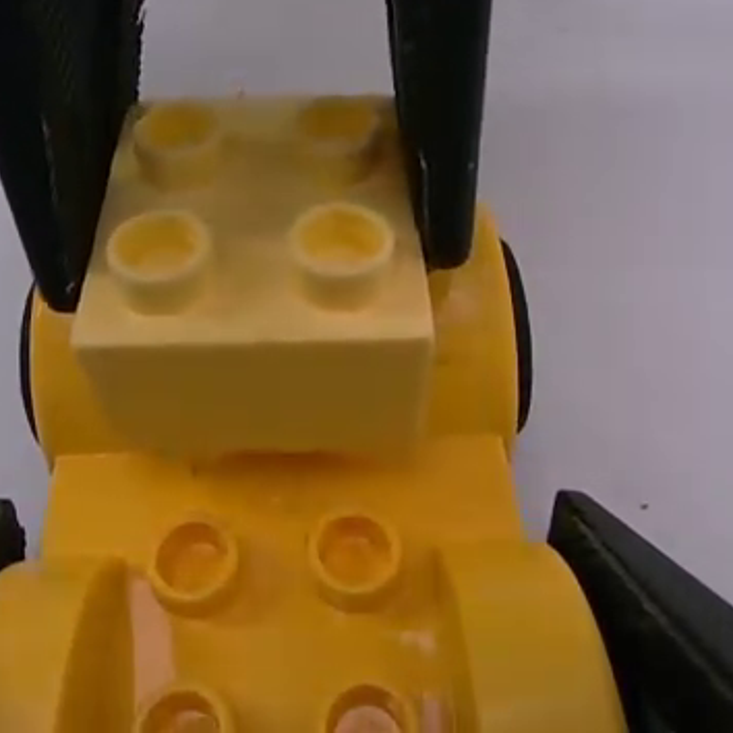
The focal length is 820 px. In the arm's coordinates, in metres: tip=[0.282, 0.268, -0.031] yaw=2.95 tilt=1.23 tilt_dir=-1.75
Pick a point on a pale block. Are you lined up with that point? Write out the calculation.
Pale block: pixel (255, 239)
Where the gripper would land if it went straight down: (288, 543)
Error right in the picture ≈ -0.001 m
Error up in the picture ≈ 0.016 m
Picture right, in the arm's axes = (cos(yaw), sin(yaw)) = (cos(2.95), sin(2.95)) = (-0.982, 0.190)
Picture up, in the arm's axes = (-sin(yaw), cos(yaw)) = (-0.190, -0.982)
Move = error right × picture right + error up × picture up = -0.001 × (-0.982, 0.190) + 0.016 × (-0.190, -0.982) = (-0.002, -0.016) m
Target = tip + move = (0.282, 0.268) + (-0.002, -0.016) = (0.280, 0.252) m
Length of the move = √((-0.002)² + (-0.016)²) = 0.016 m
Lined up (within 0.02 m)? 0.016 < 0.02, so yes
